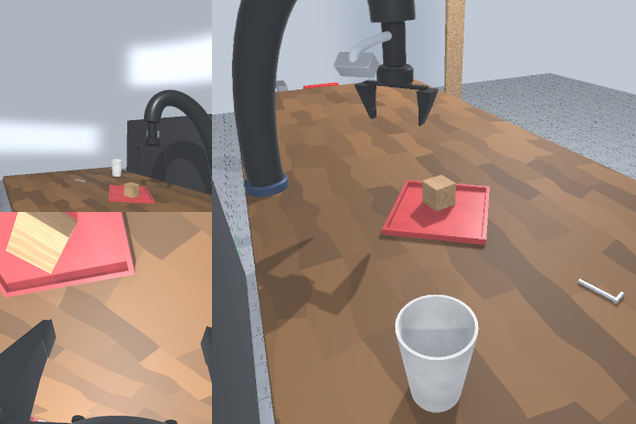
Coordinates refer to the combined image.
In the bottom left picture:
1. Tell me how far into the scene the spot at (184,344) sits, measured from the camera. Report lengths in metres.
~0.372 metres.
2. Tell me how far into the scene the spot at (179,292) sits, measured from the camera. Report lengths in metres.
~0.308 metres.
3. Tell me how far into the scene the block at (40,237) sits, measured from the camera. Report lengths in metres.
~0.226 metres.
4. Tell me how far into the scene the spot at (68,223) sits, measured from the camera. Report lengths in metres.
~0.241 metres.
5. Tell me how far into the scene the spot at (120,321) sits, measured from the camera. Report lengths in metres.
~0.352 metres.
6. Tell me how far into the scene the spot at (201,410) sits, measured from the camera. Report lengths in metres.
~0.507 metres.
